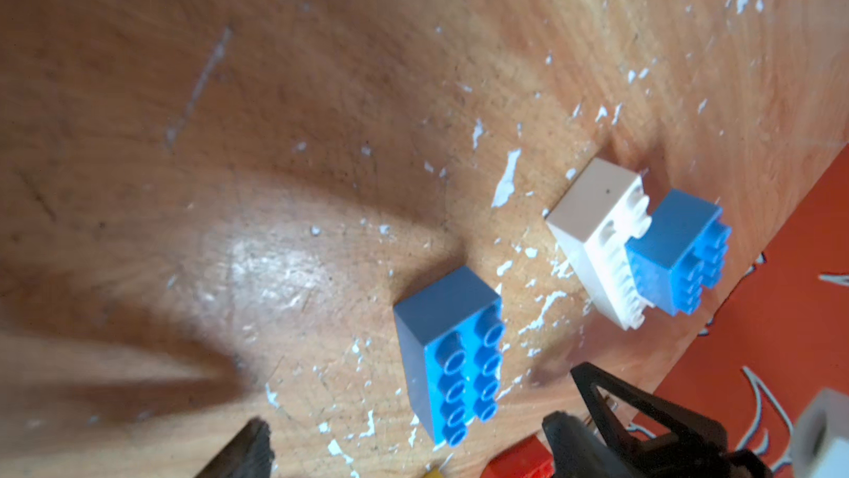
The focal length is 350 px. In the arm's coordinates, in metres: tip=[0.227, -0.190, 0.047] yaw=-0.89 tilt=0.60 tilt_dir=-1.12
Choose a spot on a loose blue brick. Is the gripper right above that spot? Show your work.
Loose blue brick: at (457, 352)
Spot straight below the gripper: (347, 354)
Error right in the image ≈ 0.026 m
Error up in the image ≈ 0.007 m
Image right, in the arm's axes = (cos(yaw), sin(yaw)) = (cos(-0.89), sin(-0.89)) = (0.629, -0.777)
Image up, in the arm's axes = (-sin(yaw), cos(yaw)) = (0.777, 0.629)
Move = error right × image right + error up × image up = 0.026 × (0.629, -0.777) + 0.007 × (0.777, 0.629) = (0.022, -0.016) m
New position = tip + move = (0.227, -0.190) + (0.022, -0.016) = (0.249, -0.206) m
Distance to move = √(0.022² + (-0.016)²) = 0.027 m
Lined up (within 0.02 m)? 0.027 ≥ 0.02, so no
